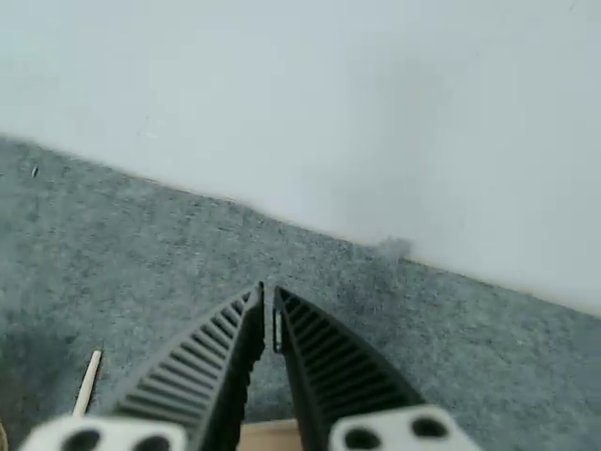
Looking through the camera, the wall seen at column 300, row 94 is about 26 cm away.
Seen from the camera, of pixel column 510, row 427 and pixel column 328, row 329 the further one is pixel column 510, row 427.
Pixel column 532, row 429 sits 25 cm from the camera.
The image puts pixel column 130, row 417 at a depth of 8 cm.
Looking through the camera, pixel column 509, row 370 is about 27 cm away.
